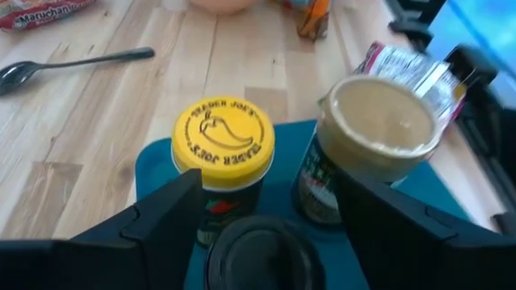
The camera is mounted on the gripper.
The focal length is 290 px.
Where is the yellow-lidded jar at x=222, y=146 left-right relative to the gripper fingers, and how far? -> Left 2.0 centimetres
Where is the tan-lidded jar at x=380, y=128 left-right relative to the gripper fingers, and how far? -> Right 5.7 centimetres
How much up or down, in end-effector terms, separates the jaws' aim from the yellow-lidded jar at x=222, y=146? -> Up 0.6 centimetres
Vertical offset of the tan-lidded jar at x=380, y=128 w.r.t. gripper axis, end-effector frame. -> Up 0.7 centimetres
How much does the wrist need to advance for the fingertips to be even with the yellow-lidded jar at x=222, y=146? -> 1.9 centimetres
